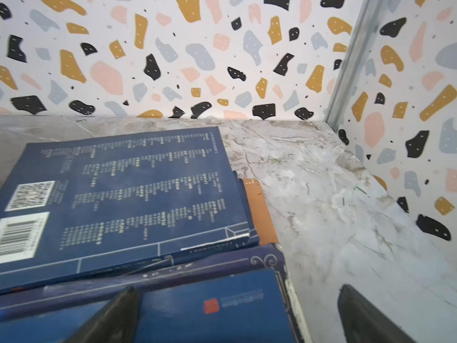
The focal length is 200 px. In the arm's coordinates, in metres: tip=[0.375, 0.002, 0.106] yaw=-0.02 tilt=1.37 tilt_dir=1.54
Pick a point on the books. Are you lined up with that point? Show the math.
Books: pixel (219, 330)
Where the gripper would land if lowered vertically: (239, 303)
Offset right in the picture: about -0.009 m
Offset up in the picture: about -0.010 m
Picture right, in the arm's axes = (cos(yaw), sin(yaw)) = (cos(-0.02), sin(-0.02)) = (1.000, -0.020)
Picture up, in the arm's axes = (-sin(yaw), cos(yaw)) = (0.020, 1.000)
Move = offset right * picture right + offset up * picture up = -0.009 * (1.000, -0.020) + (-0.010) * (0.020, 1.000) = (-0.009, -0.010) m
Goal = tip + move = (0.375, 0.002) + (-0.009, -0.010) = (0.366, -0.008) m
Distance to move = sqrt((-0.009)^2 + (-0.010)^2) = 0.013 m
Lined up (within 0.02 m)? 0.013 < 0.02, so yes
